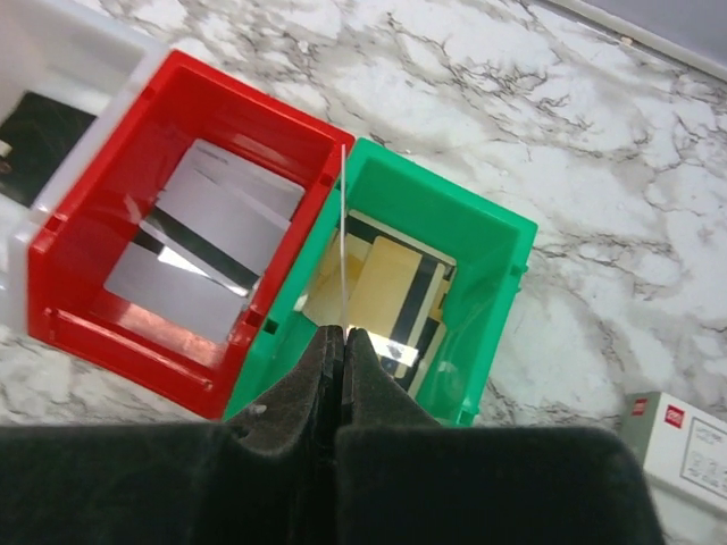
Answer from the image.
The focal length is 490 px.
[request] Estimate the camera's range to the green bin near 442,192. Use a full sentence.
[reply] The green bin near 442,192 appears at a camera distance of 11.4 in.
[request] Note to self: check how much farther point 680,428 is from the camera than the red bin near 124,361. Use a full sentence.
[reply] Compared with the red bin near 124,361, point 680,428 is farther from the lens by 1.9 in.
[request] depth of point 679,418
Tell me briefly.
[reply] The picture puts point 679,418 at a depth of 12.8 in.
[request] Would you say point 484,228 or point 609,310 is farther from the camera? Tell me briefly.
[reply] For point 484,228 versus point 609,310, the deeper object is point 609,310.
